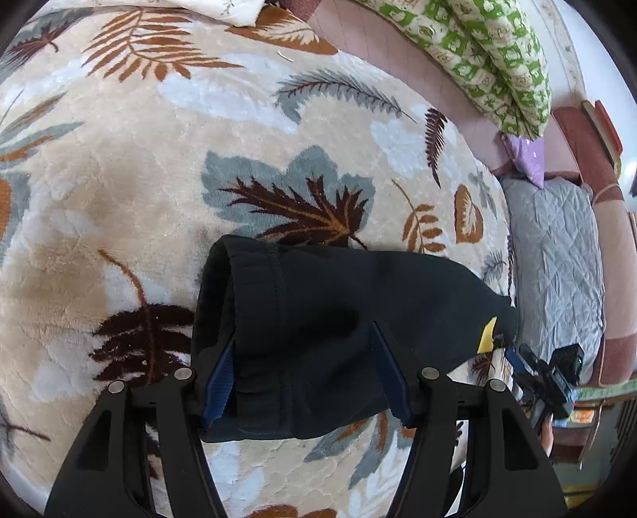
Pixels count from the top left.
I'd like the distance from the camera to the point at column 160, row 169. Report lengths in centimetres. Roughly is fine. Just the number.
12
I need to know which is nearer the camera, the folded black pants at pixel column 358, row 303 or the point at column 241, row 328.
point at column 241, row 328
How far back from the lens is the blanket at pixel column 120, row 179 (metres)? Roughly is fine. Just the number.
0.11
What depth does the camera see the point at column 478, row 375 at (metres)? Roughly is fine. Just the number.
0.30
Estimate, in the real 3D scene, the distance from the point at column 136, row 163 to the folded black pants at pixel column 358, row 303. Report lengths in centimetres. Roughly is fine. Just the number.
16
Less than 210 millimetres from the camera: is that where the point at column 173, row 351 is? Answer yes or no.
yes
